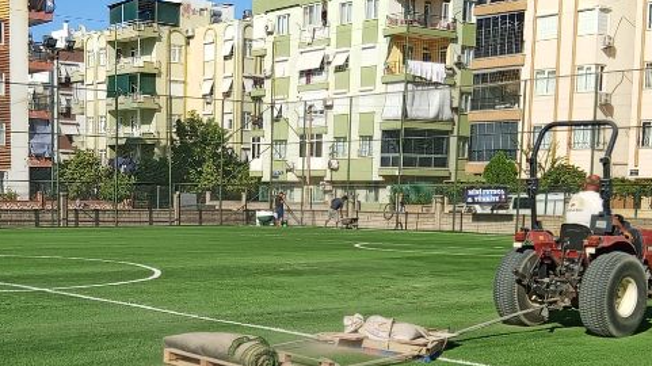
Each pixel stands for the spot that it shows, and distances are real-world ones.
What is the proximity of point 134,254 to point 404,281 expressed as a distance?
8164 millimetres

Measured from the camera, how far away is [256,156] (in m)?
72.9

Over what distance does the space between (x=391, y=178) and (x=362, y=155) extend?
3189 millimetres

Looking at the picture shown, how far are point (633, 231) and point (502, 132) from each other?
44243 mm

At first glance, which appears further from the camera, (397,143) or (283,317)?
(397,143)

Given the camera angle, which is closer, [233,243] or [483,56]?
[233,243]

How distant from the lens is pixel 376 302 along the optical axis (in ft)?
48.5

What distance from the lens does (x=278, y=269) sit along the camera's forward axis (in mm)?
20024

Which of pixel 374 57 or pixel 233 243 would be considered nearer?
pixel 233 243

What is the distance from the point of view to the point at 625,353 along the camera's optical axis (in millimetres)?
10782

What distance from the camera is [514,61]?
59.3 meters

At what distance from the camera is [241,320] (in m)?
12.3

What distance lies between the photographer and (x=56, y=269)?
18.5m

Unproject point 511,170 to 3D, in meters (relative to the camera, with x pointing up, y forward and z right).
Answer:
(0.68, 50.98, 9.48)

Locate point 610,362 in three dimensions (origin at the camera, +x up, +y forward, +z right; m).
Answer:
(-1.82, 10.18, 2.85)

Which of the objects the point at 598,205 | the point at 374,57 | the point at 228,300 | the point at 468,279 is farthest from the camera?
the point at 374,57

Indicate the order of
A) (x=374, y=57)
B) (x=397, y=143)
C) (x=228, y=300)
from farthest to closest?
(x=374, y=57) > (x=397, y=143) > (x=228, y=300)

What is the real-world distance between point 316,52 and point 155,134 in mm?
13657

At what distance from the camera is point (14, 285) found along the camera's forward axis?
50.0ft

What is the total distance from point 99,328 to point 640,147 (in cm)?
4614

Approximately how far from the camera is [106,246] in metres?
27.0

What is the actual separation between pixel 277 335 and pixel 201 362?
98.4 inches

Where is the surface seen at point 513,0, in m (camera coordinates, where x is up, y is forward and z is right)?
(11.11, 59.68, 11.23)
